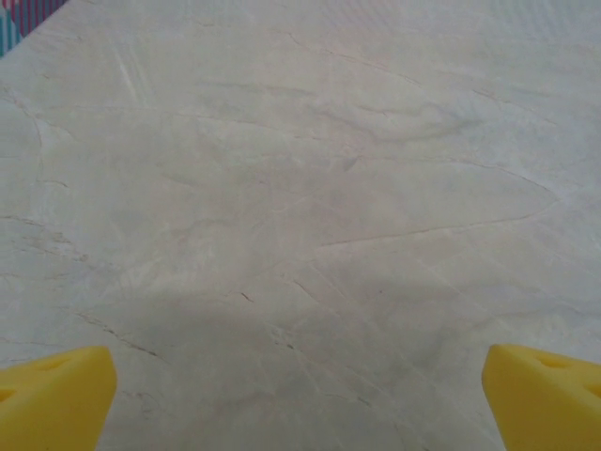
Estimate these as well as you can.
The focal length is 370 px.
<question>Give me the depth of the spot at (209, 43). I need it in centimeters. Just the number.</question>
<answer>26.3</answer>
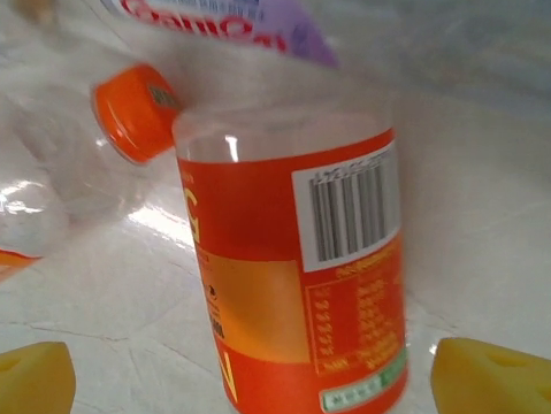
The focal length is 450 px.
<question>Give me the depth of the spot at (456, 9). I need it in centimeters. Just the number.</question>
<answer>13.8</answer>
